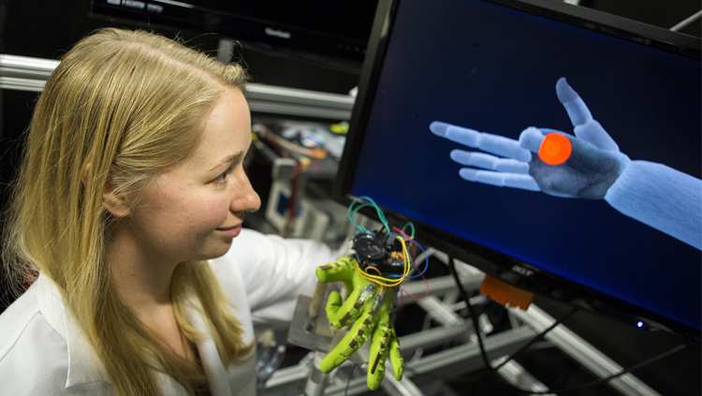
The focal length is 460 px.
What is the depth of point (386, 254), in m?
0.693
